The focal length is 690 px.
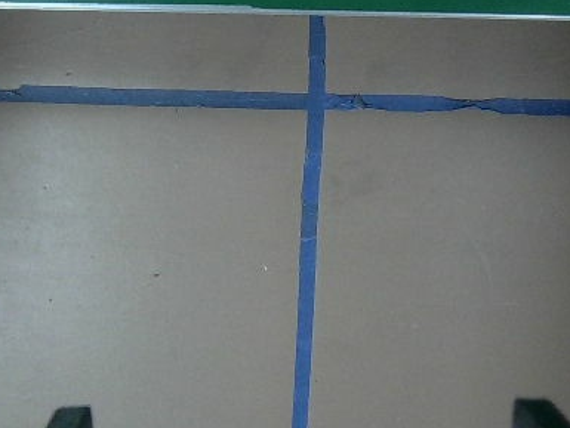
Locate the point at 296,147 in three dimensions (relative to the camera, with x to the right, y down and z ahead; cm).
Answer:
(0.7, -4.0, 41.5)

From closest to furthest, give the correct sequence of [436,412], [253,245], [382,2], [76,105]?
[382,2], [76,105], [253,245], [436,412]

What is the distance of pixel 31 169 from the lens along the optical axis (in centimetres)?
40.6

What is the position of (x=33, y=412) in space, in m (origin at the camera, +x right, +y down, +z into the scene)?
(-0.161, 0.127, 0.441)

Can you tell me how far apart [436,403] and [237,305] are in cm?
14.4

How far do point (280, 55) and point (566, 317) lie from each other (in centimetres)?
24.6

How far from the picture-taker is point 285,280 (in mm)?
433

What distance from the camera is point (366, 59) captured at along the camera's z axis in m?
0.41

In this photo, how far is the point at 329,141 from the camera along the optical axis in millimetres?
416

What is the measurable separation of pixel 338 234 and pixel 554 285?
0.14 meters

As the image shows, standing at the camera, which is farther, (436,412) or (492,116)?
(436,412)

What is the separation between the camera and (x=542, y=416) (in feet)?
0.46

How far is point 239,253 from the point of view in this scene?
1.402 feet

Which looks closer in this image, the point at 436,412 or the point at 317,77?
the point at 317,77

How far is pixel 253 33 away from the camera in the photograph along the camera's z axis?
398mm

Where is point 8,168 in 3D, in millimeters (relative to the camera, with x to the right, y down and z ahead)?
(-166, -27, 405)

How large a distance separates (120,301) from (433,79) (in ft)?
0.77

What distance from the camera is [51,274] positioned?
42.1 centimetres

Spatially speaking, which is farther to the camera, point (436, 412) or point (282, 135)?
point (436, 412)

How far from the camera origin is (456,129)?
1.378 ft

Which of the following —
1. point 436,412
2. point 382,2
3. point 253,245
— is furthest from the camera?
point 436,412

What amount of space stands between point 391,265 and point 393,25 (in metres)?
0.15

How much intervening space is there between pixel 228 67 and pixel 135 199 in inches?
3.85
